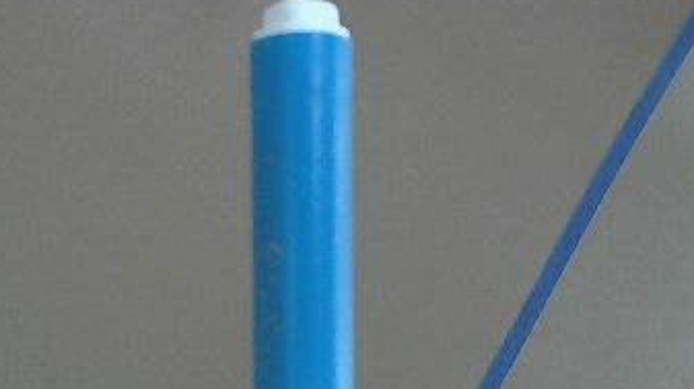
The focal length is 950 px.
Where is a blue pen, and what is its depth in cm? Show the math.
Location: (299, 46)
Edges: (254, 347), (350, 346)
Apparent span = sqrt((350 - 254)**2 + (347 - 346)**2) = 96 px
True span ~ 1.4 cm
Distance from the camera = focal length * true span / apparent span = 950 * 1.4 / 96 = 13.9 cm
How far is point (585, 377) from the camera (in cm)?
44.5
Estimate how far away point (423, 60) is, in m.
0.397
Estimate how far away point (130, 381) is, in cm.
38.5
